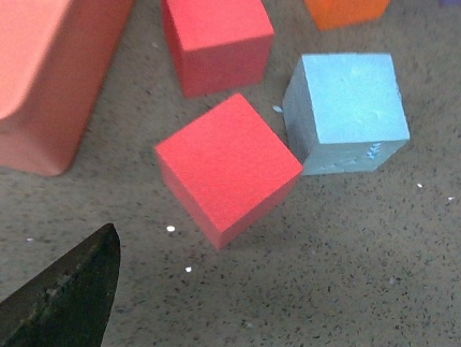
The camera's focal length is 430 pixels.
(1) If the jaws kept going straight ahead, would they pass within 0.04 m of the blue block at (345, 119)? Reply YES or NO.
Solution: NO
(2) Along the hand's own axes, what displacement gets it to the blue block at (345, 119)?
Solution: right by 0.044 m, down by 0.033 m and forward by 0.151 m
